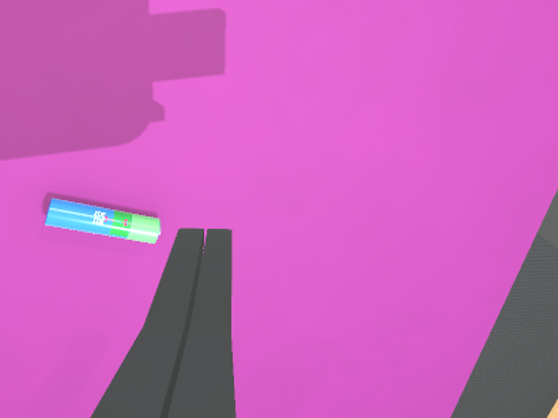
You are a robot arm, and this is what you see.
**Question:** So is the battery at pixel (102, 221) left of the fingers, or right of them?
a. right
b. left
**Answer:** b. left

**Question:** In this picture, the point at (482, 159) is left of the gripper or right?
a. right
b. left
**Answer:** a. right

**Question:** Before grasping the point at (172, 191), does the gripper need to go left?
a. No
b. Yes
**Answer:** b. Yes

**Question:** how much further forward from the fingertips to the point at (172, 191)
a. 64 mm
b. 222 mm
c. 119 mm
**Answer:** a. 64 mm

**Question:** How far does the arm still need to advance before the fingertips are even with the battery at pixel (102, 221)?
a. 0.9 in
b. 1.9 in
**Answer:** b. 1.9 in

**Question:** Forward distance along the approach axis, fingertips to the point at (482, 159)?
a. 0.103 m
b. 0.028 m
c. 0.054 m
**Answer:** a. 0.103 m

